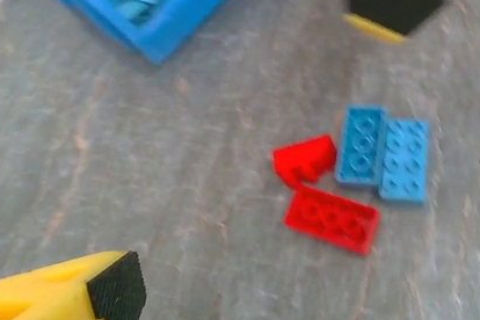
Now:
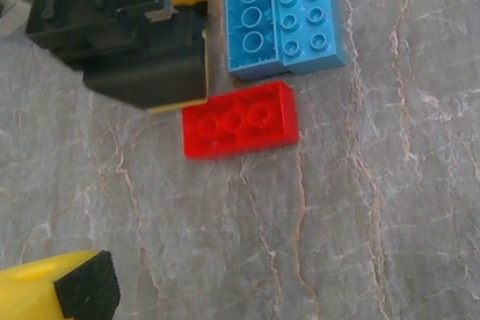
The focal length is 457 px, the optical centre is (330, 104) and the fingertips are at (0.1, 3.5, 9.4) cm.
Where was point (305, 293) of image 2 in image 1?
out of view
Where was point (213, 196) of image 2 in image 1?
[291, 273]
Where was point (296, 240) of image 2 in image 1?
out of view
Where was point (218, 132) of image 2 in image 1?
[315, 218]
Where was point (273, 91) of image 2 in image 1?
[367, 211]
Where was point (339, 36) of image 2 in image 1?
[427, 187]
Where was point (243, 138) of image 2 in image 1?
[330, 232]
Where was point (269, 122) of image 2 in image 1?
[355, 231]
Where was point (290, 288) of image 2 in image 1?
out of view
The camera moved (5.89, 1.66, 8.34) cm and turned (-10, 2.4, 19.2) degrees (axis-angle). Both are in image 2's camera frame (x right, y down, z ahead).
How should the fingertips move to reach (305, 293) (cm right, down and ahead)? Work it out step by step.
Match in image 1: out of view, so can't triangulate
Estimated depth ~ 24.0 cm
Right of the camera = (x - centre x) * depth / focal length = (305 - 330) * 24.0 / 457 = -1.3 cm
Down from the camera = (y - centre y) * depth / focal length = (293 - 104) * 24.0 / 457 = 9.9 cm
From the fingertips = (right, down, depth) - fingertips = (-1.3, 9.9, 24.0) - (0.1, 3.5, 9.4) = (-1.4, 6.4, 14.6) cm
Between the fingers? no
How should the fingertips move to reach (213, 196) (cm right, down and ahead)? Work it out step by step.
Match in image 1: (291, 273)
Lens distortion: small
Without the rotation = (291, 273) rotated by (10, -2.4, -19.2) degrees = (317, 195)
Disparity in x = 317 - 213 = 104 px
Pixels from centre = 317 - 330 = -13 px
Depth = (focal length * move right - pixels from centre * move ahead) / disparity = (457 * 5.89 - (-13) * 8.34) / 104 = (2691.73 - (-108.42)) / 104 = 2800.15 / 104 = 26.9 cm
Right of the camera = (x - centre x) * depth / focal length = (213 - 330) * 26.9 / 457 = -6.9 cm
Down from the camera = (y - centre y) * depth / focal length = (196 - 104) * 26.9 / 457 = 5.4 cm
From the fingertips = (right, down, depth) - fingertips = (-6.9, 5.4, 26.9) - (0.1, 3.5, 9.4) = (-7.0, 1.9, 17.5) cm
Between the fingers? no
